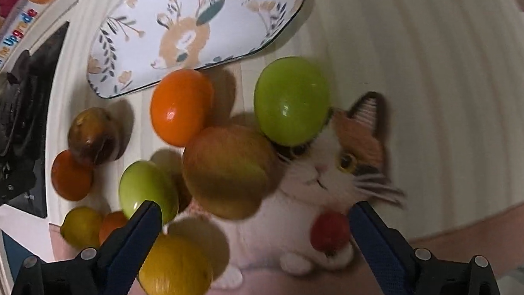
- If motion from the yellow lemon's position to the small red fruit at column 329, row 233's position continued one more equal step, would it end up to the right or left of the small red fruit at column 329, row 233?
= right
- Which direction, left or right, in the image should the yellow lemon be carried to place it onto the green apple at column 291, row 102?
= right
